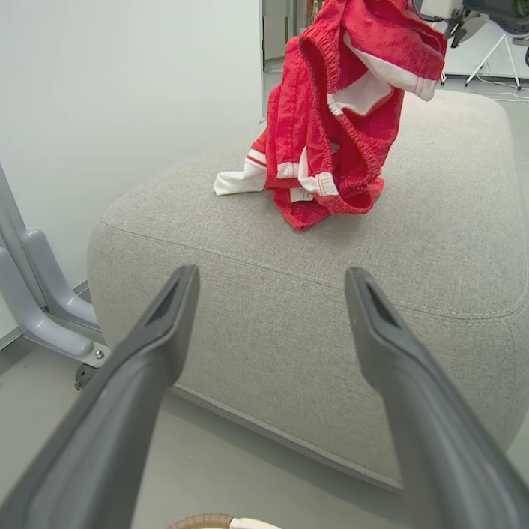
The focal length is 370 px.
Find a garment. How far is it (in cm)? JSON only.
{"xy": [366, 57], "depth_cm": 29.9}
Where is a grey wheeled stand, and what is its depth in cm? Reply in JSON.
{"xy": [69, 503], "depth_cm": 5.1}
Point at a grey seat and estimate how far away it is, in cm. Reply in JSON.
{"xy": [438, 240], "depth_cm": 36.9}
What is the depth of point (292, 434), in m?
0.45
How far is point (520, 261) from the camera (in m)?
0.37
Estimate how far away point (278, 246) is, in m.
0.39
